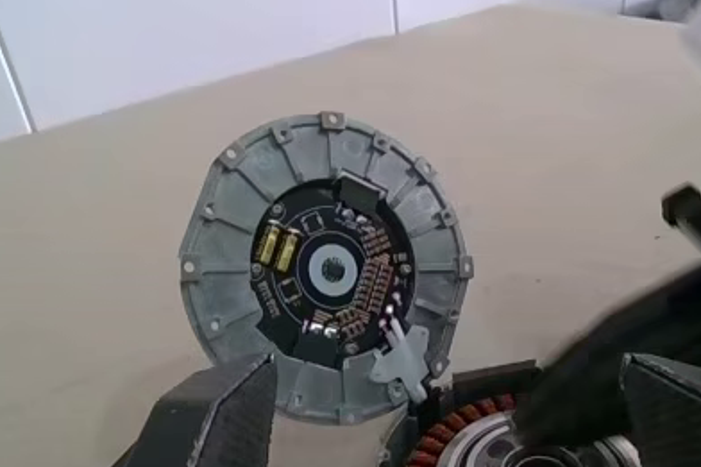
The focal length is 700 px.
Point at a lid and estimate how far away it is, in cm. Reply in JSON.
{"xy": [326, 262], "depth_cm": 18.3}
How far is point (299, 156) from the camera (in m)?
0.18
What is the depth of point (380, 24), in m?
0.74
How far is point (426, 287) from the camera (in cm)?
19.3
